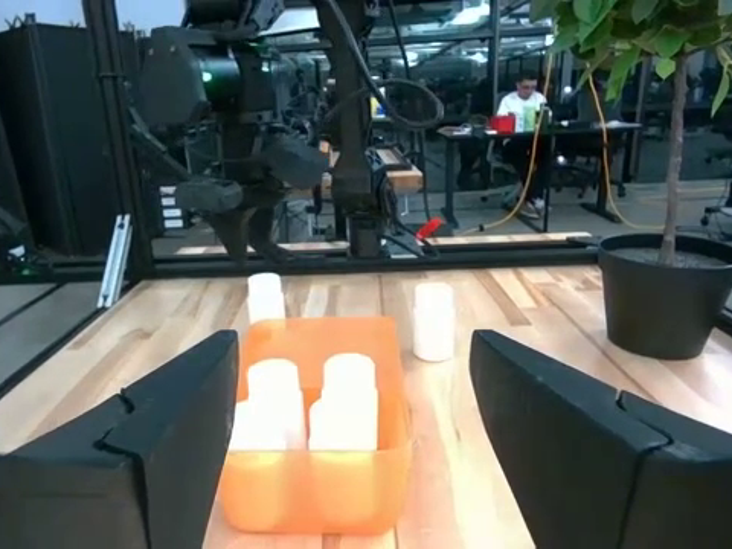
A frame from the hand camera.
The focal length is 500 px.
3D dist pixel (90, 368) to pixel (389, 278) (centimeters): 42.1
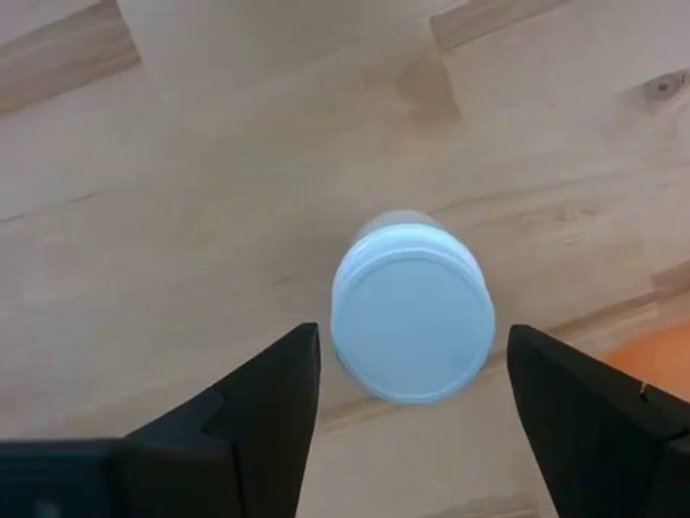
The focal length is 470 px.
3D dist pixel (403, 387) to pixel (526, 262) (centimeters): 8.6
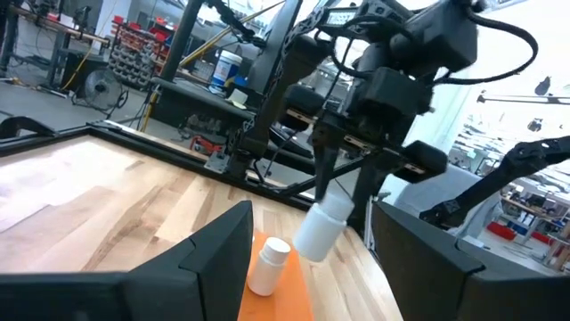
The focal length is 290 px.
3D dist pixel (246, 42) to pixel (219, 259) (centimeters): 136.5
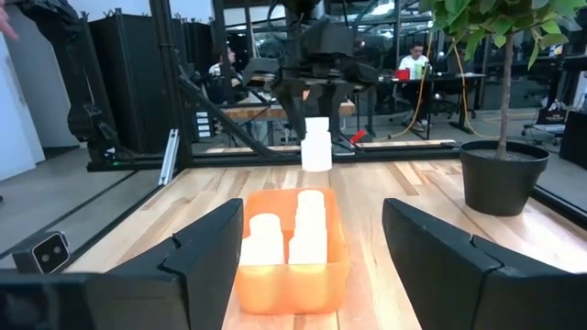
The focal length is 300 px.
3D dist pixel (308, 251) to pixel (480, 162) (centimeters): 32.6
